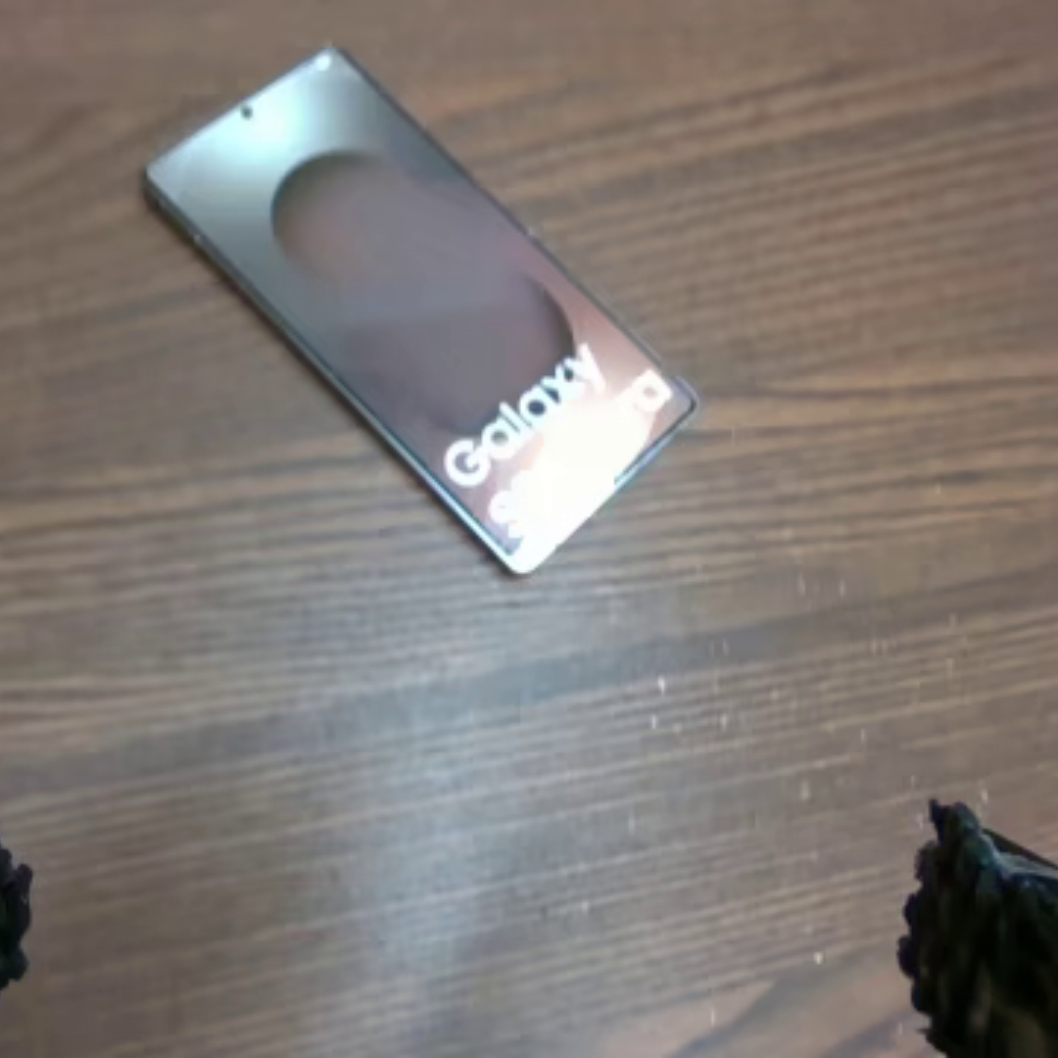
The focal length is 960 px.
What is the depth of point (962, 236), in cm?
33.1
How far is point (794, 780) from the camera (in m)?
0.263
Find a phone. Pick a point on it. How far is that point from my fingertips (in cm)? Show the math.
Where the fingertips would meet: pixel (465, 868), depth ≈ 9.5 cm
Phone: pixel (509, 386), depth ≈ 27.6 cm
Ahead = object depth - fingertip depth = 27.6 - 9.5 = 18.1 cm
Right of the fingertips ≈ 1.1 cm
Down from the fingertips ≈ -7.5 cm
Distance = sqrt(ahead^2 + right^2 + down^2) = sqrt(18.1^2 + 1.1^2 + (-7.5)^2) = 19.6 cm
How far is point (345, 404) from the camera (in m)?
0.275
